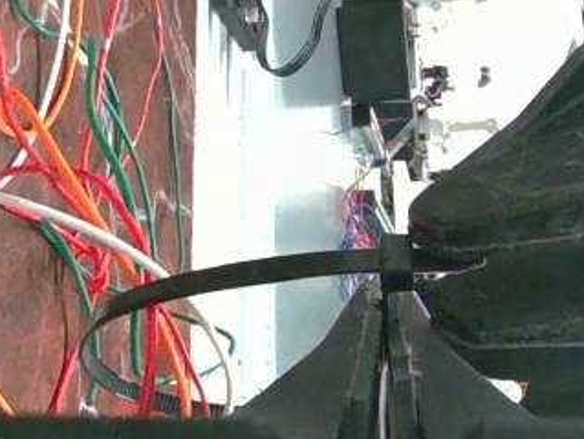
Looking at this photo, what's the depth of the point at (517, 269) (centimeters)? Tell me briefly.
The point at (517, 269) is at a depth of 10.6 cm.
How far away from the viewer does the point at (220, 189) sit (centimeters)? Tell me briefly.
Along the camera's viewing axis, the point at (220, 189) is 38.3 cm out.
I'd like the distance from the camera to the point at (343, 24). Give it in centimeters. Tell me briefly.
The point at (343, 24) appears at a camera distance of 79.2 cm.
